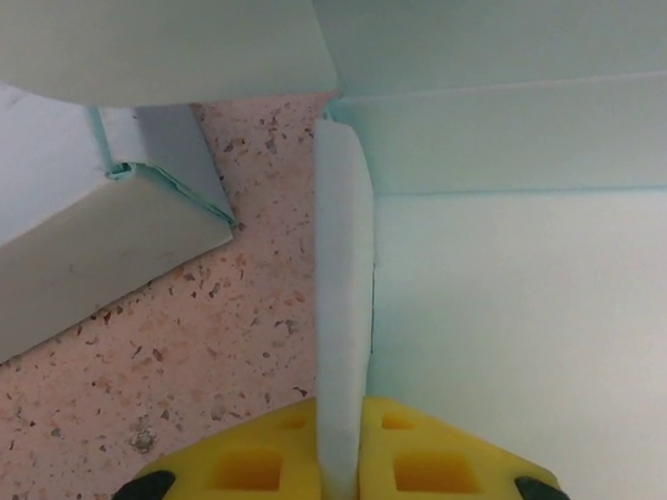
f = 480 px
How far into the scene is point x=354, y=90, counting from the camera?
Roughly 0.074 meters
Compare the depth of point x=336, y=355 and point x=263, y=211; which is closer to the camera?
Point x=336, y=355
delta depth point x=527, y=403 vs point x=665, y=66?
Roughly 0.031 meters
